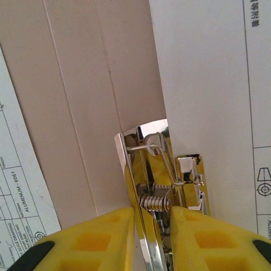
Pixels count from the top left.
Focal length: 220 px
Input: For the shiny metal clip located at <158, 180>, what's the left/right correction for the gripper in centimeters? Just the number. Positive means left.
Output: -0.2
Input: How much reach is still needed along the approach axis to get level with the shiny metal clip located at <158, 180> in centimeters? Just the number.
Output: 0.6
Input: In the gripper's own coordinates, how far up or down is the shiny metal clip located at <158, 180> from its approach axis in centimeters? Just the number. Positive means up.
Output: 1.4
